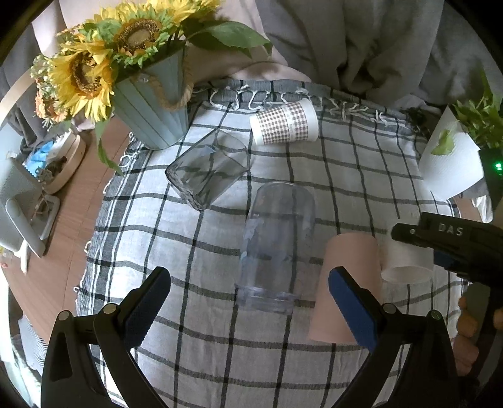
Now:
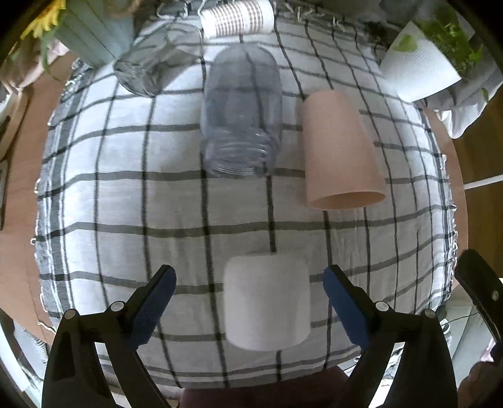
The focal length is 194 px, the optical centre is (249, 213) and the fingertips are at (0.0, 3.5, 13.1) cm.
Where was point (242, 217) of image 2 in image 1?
[262, 338]
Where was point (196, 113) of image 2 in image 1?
[238, 238]
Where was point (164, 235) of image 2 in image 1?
[196, 336]
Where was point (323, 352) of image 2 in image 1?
out of view
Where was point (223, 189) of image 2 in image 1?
[250, 313]
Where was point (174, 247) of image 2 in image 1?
[203, 346]
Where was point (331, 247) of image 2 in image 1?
[333, 366]
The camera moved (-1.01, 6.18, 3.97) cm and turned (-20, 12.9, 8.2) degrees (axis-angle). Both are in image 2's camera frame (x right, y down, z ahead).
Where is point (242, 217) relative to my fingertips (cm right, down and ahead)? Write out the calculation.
Same point in image 1: (262, 338)
Lens distortion: too large to triangulate
Estimated depth ≈ 17.5 cm
Right of the camera = (x - centre x) · depth / focal length = (242 - 249) · 17.5 / 194 = -0.6 cm
Down from the camera = (y - centre y) · depth / focal length = (217 - 213) · 17.5 / 194 = 0.4 cm
From the fingertips = (right, down, depth) - fingertips = (-0.6, 0.4, 17.5) - (0.0, 3.5, 13.1) = (-0.6, -3.1, 4.4) cm
Would closing now pinch that exact spot? no
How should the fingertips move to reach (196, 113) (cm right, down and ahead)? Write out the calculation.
Same point in image 1: (238, 238)
Lens distortion: too large to triangulate
Estimated depth ≈ 17.8 cm
Right of the camera ≈ -5.5 cm
Down from the camera ≈ -10.5 cm
From the fingertips = (right, down, depth) - fingertips = (-5.5, -10.5, 17.8) - (0.0, 3.5, 13.1) = (-5.5, -14.0, 4.7) cm
Would closing now pinch that exact spot? no
